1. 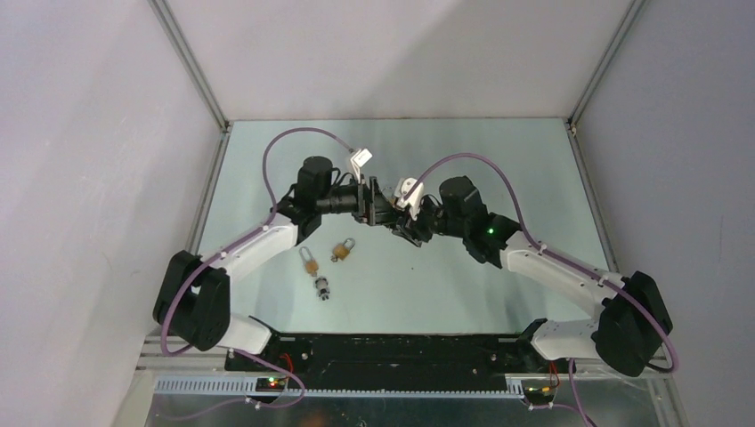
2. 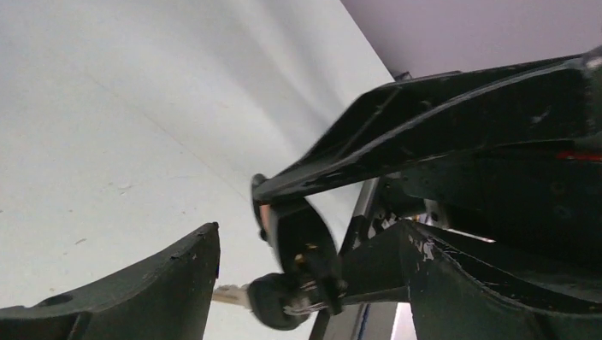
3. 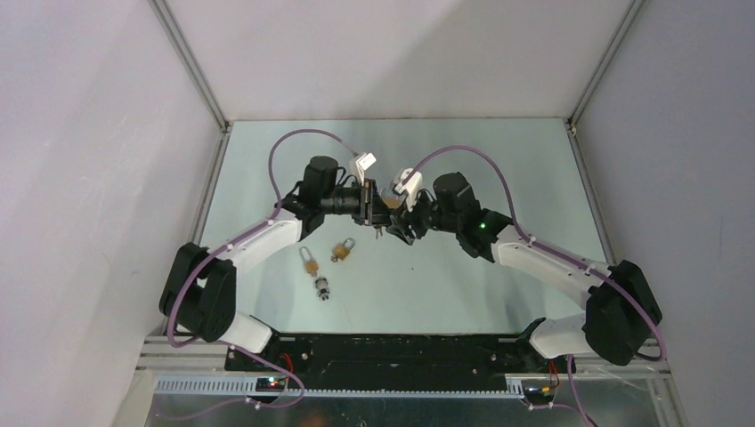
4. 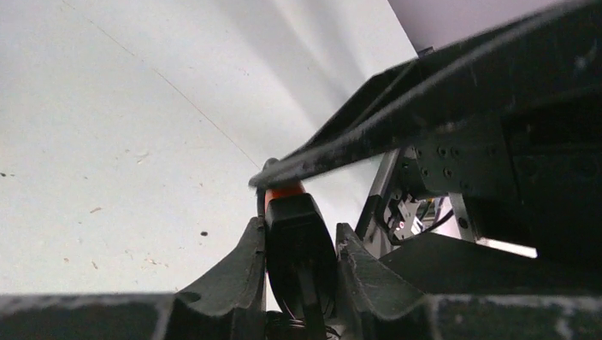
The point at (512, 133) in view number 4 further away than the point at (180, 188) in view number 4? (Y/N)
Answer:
N.
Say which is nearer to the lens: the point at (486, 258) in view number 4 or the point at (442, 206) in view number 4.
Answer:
The point at (486, 258) in view number 4.
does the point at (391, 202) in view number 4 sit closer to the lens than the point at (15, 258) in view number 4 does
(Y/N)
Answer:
N.
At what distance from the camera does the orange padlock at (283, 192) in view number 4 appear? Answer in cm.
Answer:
13.6 centimetres.
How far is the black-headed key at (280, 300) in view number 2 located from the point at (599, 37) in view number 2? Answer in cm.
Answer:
71.0 centimetres.
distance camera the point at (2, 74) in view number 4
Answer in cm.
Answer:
23.3 centimetres.
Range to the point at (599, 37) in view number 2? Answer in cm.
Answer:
58.0 centimetres.
